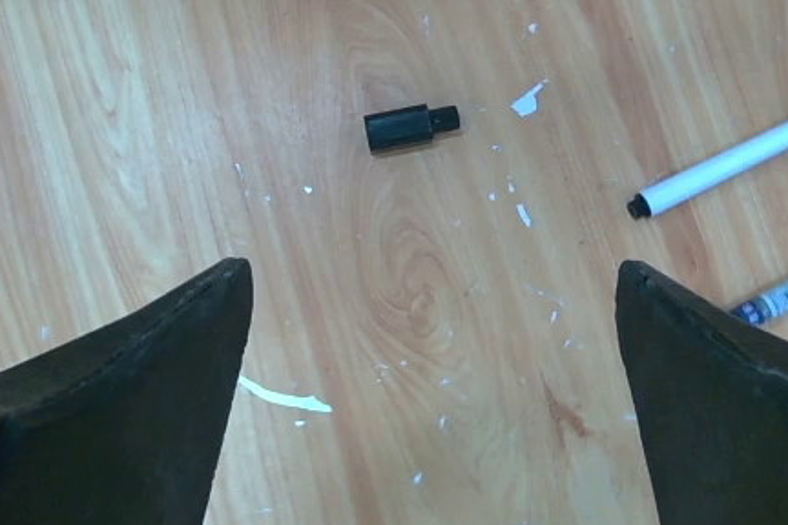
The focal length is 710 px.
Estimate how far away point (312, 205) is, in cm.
25.5
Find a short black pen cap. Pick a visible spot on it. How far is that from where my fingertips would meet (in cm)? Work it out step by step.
Where the fingertips would meet: pixel (407, 274), depth: about 14.9 cm
Short black pen cap: pixel (411, 126), depth: about 24.9 cm
Ahead = object depth - fingertip depth = 24.9 - 14.9 = 10.0 cm
Right of the fingertips: about -0.3 cm
Down from the fingertips: about -3.9 cm
Distance = sqrt(ahead^2 + right^2 + down^2) = sqrt(10.0^2 + (-0.3)^2 + (-3.9)^2) = 10.7 cm
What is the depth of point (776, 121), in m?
0.269
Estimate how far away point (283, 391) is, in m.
0.248
